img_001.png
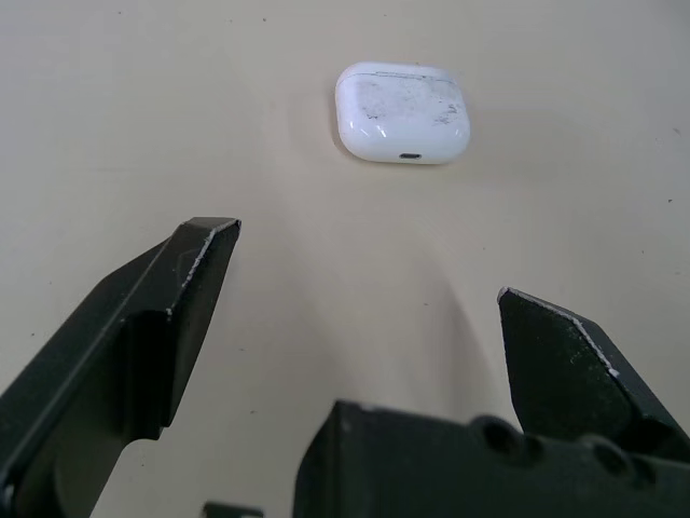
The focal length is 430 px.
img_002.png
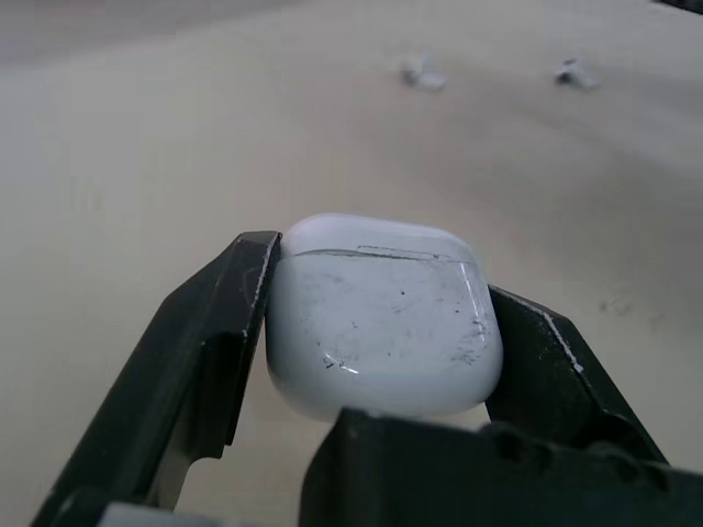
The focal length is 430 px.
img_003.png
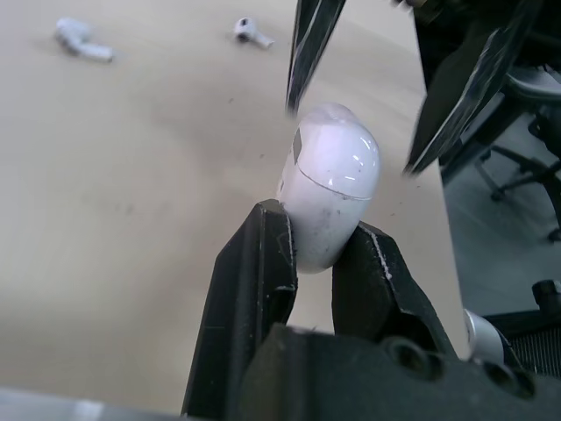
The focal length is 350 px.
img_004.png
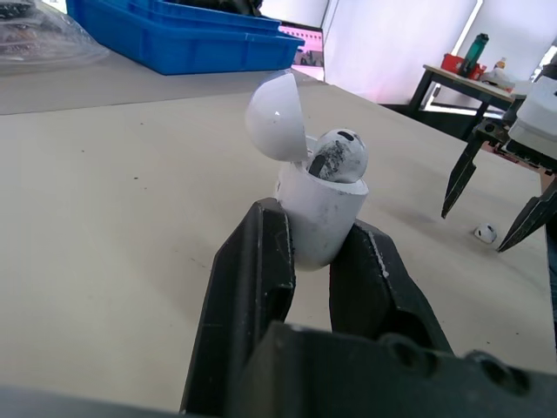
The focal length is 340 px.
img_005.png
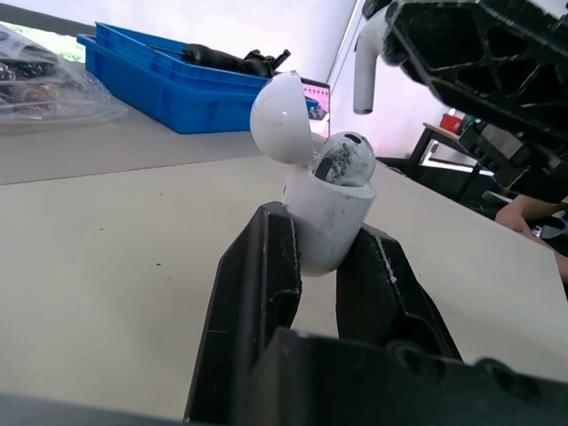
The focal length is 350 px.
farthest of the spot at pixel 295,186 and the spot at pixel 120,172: The spot at pixel 120,172.
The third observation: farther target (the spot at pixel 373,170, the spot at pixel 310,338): The spot at pixel 373,170.
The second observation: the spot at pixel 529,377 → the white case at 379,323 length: 1.1 in.
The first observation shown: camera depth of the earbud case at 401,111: 5.5 in.
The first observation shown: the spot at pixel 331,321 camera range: 4.7 in.
